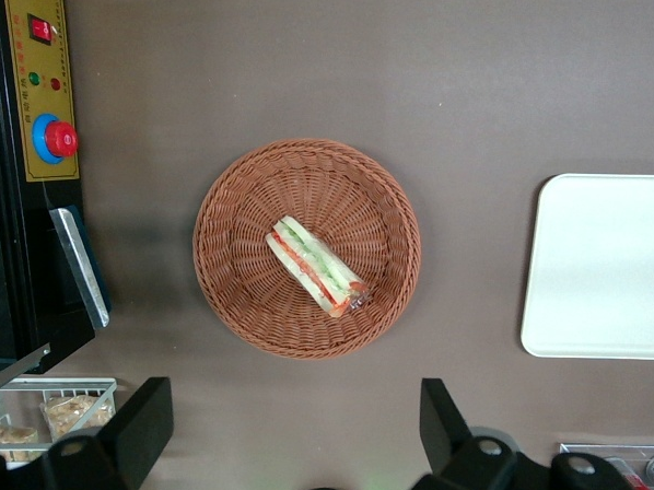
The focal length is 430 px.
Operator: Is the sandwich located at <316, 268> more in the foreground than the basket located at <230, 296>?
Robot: Yes.
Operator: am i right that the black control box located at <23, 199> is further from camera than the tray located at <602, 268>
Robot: No.
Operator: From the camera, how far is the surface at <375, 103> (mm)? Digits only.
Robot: 551
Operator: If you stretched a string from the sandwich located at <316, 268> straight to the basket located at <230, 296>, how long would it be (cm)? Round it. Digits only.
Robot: 15
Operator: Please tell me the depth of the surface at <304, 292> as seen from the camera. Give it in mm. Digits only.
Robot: 601
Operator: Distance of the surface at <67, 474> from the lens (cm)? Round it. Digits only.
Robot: 9
